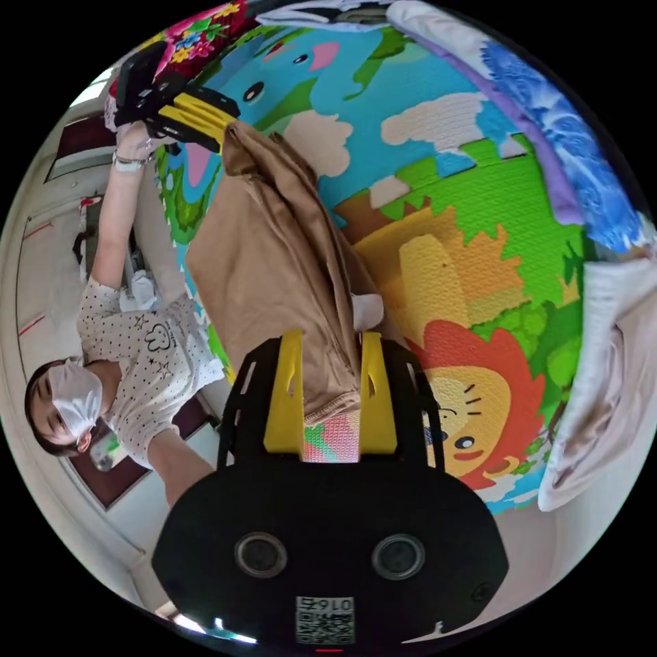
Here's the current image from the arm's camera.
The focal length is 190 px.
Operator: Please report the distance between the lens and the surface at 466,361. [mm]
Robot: around 207 mm
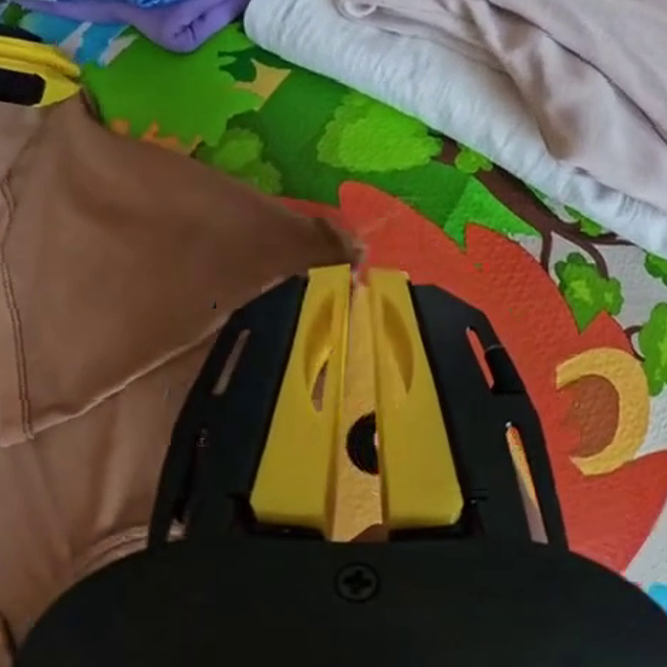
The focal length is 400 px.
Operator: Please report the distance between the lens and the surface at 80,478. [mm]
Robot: around 227 mm
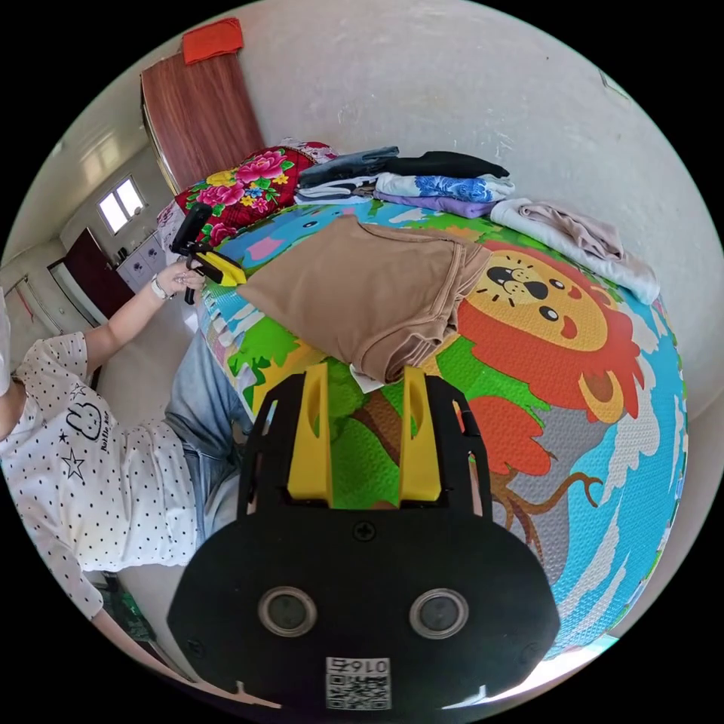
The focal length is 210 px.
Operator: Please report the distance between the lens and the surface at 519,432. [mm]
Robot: around 177 mm
